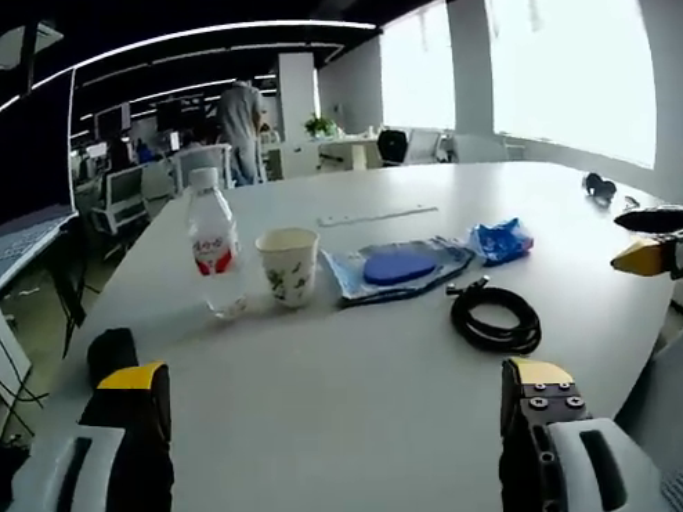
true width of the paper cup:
6.0 cm.
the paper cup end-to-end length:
9.7 cm.
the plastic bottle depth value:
29.8 cm.
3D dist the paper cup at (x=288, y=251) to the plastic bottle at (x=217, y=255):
7.7 cm.
